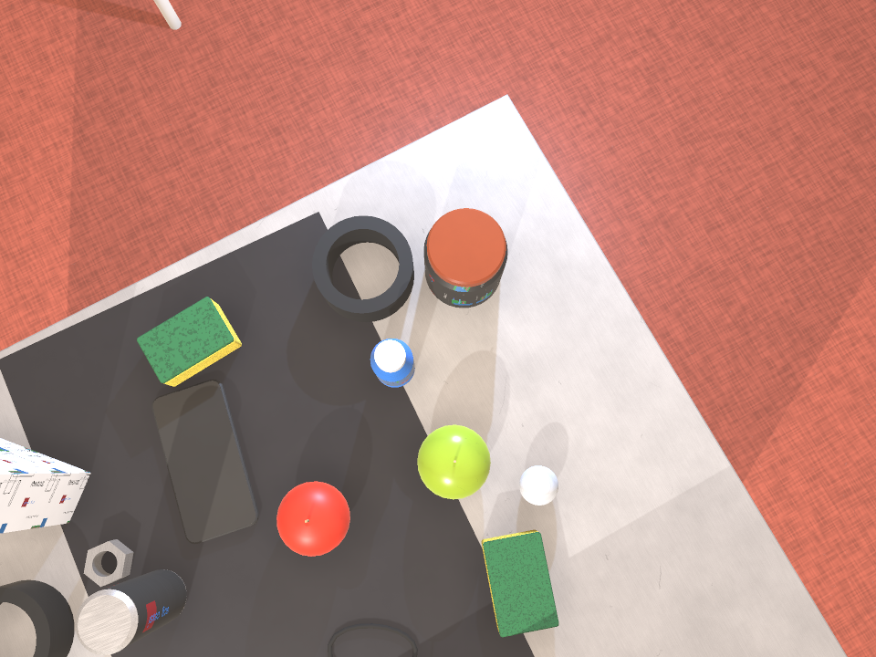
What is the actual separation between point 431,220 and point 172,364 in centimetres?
31.5

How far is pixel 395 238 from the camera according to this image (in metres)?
0.780

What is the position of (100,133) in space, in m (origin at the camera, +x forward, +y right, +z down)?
(1.696, -0.766, -0.443)

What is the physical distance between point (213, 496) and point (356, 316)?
0.238 metres

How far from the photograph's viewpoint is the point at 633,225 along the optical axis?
1.658m

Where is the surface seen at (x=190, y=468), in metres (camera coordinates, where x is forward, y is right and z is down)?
(0.776, -0.257, 0.146)

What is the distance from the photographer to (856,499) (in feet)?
5.084

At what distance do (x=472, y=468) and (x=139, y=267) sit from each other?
1.179m

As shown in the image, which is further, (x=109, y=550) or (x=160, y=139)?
(x=160, y=139)

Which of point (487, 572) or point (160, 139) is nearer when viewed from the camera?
point (487, 572)

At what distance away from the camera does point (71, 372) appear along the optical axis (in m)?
0.803

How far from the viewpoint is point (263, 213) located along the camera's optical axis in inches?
65.44

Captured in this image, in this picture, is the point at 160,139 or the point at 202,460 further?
the point at 160,139

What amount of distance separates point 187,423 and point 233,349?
0.295 ft

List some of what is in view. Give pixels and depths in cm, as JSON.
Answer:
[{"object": "nut", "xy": [96, 566], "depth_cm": 75.5}, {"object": "ball", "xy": [538, 485], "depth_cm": 74.3}]

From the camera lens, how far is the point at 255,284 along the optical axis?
821 millimetres

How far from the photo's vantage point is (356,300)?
0.768 m

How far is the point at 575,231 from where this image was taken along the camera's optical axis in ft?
2.731
